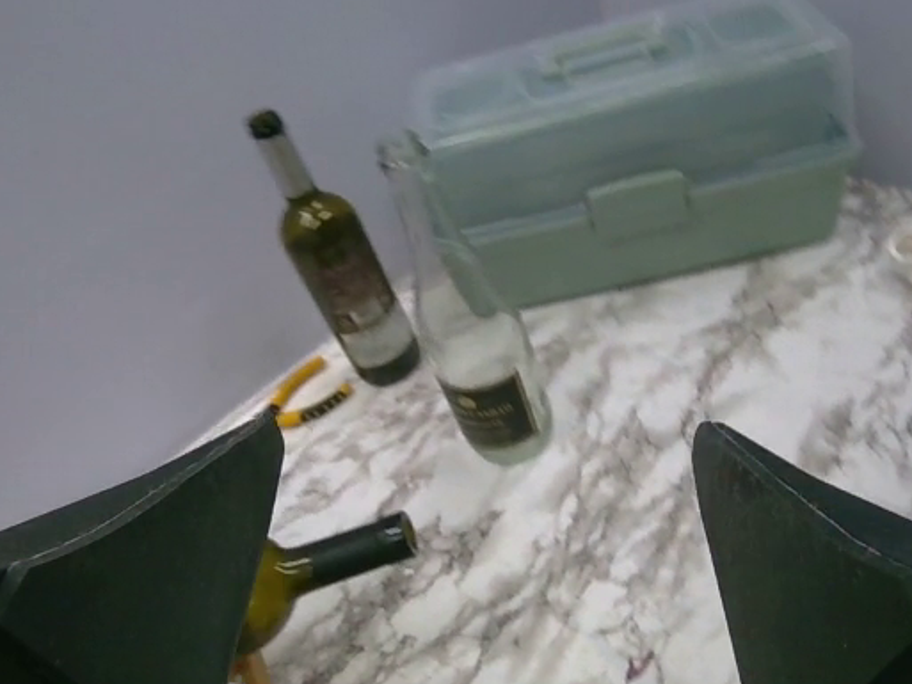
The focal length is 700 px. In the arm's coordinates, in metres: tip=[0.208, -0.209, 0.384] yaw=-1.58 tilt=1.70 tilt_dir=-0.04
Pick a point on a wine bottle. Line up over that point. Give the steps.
Wine bottle: pixel (296, 571)
Where the gripper would land: below the image
Offset right in the image ≈ -0.176 m
Offset up in the image ≈ 0.109 m
Image right, in the arm's axes = (cos(yaw), sin(yaw)) = (cos(-1.58), sin(-1.58)) = (-0.009, -1.000)
Image up, in the arm's axes = (-sin(yaw), cos(yaw)) = (1.000, -0.009)
Move = offset right × image right + offset up × image up = -0.176 × (-0.009, -1.000) + 0.109 × (1.000, -0.009) = (0.111, 0.175) m
Goal = tip + move = (0.208, -0.209) + (0.111, 0.175) = (0.319, -0.034) m
Distance to move = √(0.111² + 0.175²) = 0.207 m
Lined up before moving (within 0.02 m)? 0.207 ≥ 0.02, so no
